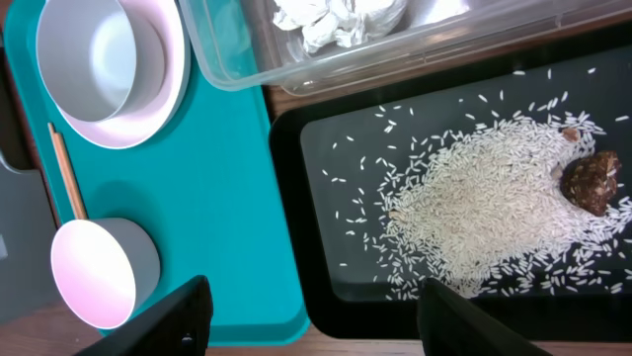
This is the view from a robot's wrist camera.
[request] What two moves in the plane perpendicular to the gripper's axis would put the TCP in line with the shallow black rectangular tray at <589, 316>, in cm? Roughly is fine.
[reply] right: 19 centimeters / down: 11 centimeters
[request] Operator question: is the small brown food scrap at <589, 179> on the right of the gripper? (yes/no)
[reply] yes
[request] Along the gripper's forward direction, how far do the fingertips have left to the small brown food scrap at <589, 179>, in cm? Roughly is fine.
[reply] 11 centimeters
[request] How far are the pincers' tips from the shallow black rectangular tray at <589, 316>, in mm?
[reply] 231 millimeters
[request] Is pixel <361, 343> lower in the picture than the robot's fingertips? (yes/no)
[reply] yes
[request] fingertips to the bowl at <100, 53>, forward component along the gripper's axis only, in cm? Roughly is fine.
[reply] 28 centimeters
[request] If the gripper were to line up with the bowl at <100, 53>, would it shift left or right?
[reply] left
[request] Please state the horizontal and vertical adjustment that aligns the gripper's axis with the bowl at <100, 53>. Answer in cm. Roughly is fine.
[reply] left: 22 centimeters / up: 5 centimeters
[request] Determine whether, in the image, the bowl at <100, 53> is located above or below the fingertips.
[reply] above
